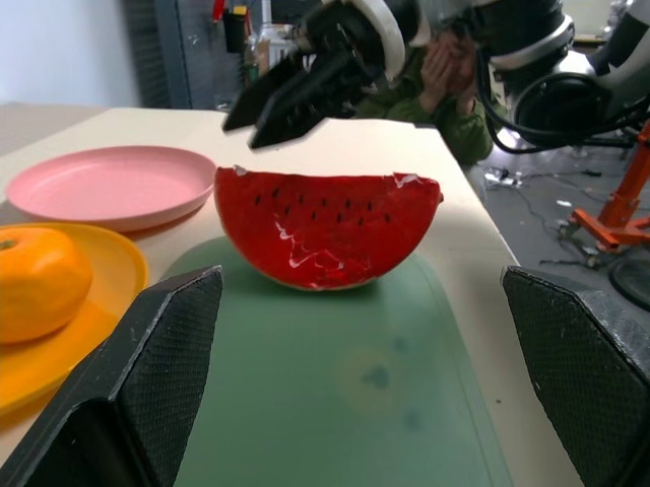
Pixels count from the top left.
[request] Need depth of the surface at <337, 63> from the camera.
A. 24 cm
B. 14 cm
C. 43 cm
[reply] A
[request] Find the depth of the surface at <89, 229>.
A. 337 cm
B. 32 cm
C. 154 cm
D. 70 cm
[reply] B
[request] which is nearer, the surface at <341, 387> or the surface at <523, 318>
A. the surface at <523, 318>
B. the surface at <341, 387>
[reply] A
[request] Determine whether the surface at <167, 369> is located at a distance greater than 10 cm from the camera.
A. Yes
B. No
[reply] B
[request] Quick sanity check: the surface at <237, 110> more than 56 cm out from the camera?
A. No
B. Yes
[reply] A
